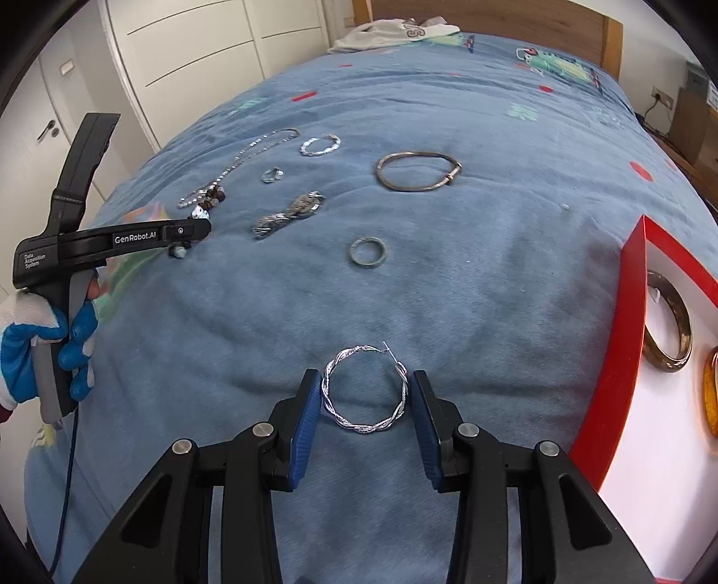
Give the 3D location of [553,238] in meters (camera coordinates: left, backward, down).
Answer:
(-0.120, -0.143, -0.043)

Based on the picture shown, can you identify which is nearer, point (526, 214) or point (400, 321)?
point (400, 321)

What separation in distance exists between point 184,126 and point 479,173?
1256 millimetres

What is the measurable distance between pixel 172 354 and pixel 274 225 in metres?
0.117

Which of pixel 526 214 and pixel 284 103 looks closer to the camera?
pixel 526 214

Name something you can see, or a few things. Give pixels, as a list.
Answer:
- amber bangle (709, 390)
- twisted silver hoop earring (365, 390)
- red box (629, 341)
- brown bangle (668, 328)

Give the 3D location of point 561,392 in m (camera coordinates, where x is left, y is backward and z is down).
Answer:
(-0.089, -0.098, 0.039)

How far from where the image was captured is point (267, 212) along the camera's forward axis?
0.203m

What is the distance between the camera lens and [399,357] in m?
0.124

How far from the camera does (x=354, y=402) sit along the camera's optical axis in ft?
0.385

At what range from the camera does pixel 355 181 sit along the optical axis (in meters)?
0.202

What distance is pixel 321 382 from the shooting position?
121 millimetres

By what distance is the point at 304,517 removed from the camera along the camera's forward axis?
0.093 m

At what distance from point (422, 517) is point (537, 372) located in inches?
3.18

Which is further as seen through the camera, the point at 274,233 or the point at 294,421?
the point at 274,233

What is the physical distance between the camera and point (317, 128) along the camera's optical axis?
27.1 centimetres

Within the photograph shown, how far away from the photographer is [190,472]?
5.3 cm

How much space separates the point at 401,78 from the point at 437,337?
0.515m
